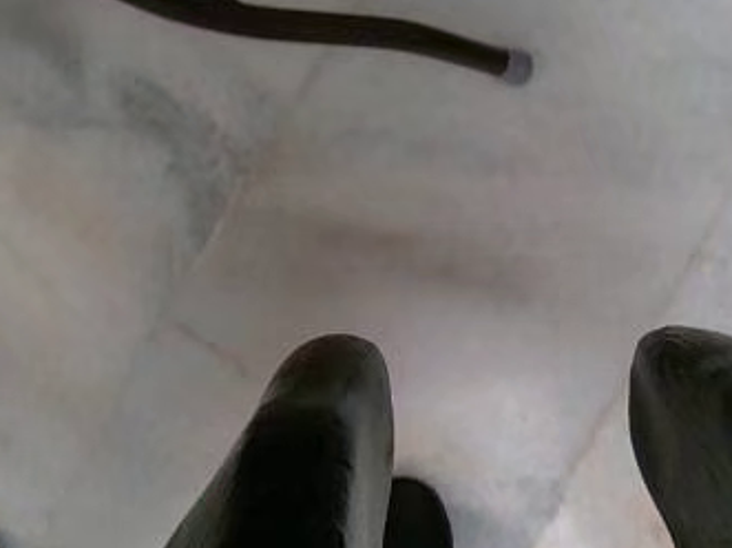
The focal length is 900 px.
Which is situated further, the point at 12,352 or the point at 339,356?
the point at 12,352

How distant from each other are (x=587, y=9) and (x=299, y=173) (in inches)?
10.38

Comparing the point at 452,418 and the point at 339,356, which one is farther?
the point at 452,418

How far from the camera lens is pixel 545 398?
0.656 m

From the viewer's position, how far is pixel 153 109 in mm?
724

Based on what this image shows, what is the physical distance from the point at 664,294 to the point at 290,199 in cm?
29.4

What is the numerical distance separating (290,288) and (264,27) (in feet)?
0.656

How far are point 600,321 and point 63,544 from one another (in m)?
0.430

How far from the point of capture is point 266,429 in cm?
7.4

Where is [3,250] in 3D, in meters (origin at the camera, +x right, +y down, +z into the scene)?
(-0.281, -0.017, 0.714)

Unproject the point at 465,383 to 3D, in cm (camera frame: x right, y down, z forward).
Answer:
(7.5, 8.2, 66.3)

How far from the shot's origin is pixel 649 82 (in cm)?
69.4

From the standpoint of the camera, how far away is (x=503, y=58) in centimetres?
67.6

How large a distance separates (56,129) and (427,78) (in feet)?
0.975

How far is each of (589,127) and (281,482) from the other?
2.175ft

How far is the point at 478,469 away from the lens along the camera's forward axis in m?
0.651

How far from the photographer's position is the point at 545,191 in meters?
0.685

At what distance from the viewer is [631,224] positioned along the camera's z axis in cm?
67.4

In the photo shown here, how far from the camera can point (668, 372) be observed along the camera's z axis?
8.9 cm

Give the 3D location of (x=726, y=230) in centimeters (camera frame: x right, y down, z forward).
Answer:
(27.5, -3.3, 66.7)
